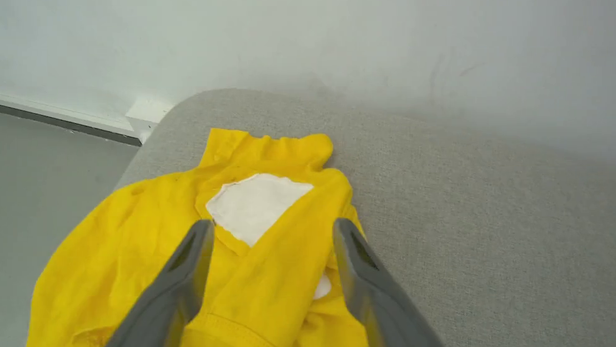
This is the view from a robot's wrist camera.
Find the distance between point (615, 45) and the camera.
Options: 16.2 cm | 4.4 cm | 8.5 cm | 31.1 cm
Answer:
31.1 cm
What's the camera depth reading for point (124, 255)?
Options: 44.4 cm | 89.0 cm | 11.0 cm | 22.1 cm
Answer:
22.1 cm
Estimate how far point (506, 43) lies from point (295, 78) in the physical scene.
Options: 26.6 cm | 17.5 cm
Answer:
26.6 cm
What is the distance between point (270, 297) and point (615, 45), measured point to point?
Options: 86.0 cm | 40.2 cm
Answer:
40.2 cm
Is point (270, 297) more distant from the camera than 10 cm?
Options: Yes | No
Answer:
Yes
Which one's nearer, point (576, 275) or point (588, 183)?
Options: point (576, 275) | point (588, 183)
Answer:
point (576, 275)
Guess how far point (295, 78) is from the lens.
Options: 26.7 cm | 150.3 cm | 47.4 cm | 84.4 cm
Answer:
47.4 cm
